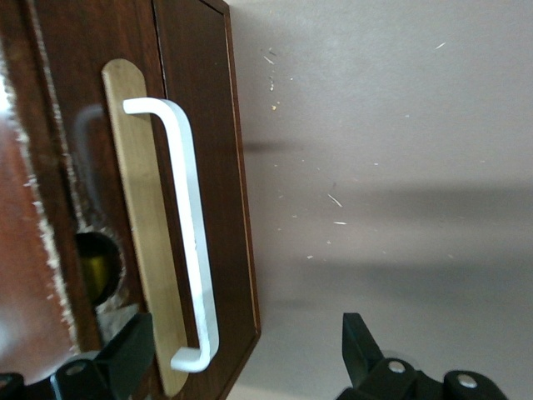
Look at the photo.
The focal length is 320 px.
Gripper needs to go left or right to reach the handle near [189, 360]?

left

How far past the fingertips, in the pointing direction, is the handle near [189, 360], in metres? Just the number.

0.029

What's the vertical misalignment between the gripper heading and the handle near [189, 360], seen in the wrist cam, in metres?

0.036 down

